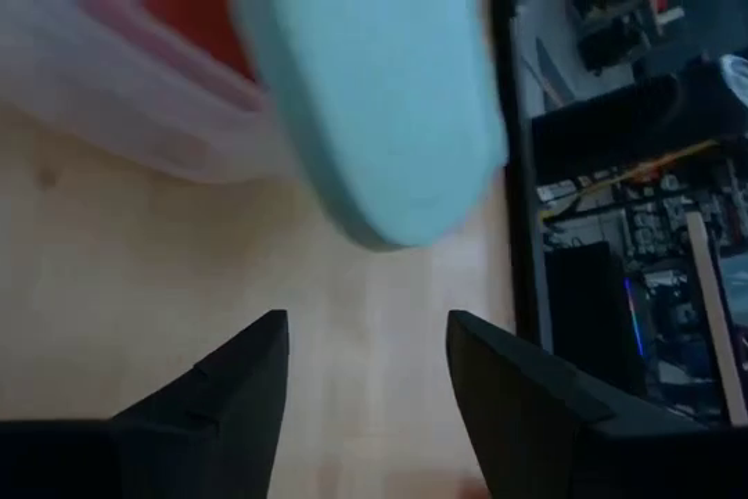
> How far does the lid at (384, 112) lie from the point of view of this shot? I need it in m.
Looks like 0.109 metres.
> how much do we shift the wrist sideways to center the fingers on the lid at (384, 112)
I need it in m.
0.003 metres right.
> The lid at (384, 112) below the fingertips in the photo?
No.
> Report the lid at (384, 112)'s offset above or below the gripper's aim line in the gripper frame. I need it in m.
Roughly 0.049 metres up.
